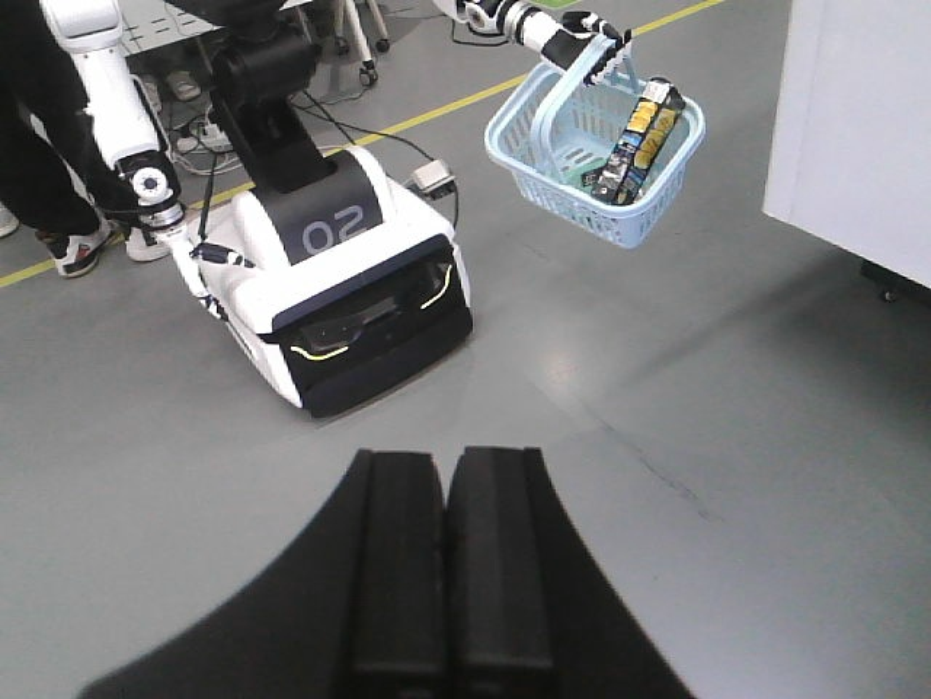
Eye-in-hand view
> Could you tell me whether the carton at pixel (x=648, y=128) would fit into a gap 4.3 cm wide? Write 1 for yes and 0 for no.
0
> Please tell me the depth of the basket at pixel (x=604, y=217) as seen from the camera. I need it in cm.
107.2 cm
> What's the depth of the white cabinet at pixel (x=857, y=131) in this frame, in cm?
95.9 cm
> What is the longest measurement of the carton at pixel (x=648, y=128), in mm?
190 mm
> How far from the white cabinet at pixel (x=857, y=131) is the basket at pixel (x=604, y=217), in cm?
34.5 cm
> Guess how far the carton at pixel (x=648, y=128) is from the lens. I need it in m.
1.048 m
